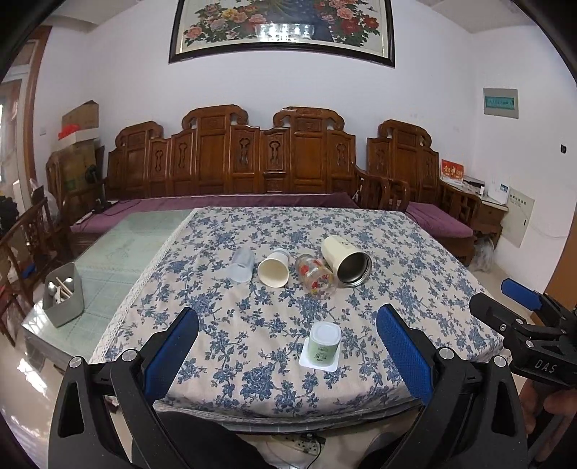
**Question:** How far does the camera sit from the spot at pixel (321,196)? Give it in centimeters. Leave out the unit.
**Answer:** 152.6

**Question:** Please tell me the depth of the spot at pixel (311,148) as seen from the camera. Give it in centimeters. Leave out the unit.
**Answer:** 150.9

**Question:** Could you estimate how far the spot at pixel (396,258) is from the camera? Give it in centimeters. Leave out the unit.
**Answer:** 63.1

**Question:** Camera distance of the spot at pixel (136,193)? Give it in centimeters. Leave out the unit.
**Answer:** 156.0

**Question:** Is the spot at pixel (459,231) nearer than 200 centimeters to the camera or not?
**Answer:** yes

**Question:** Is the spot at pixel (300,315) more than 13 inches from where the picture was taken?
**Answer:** yes

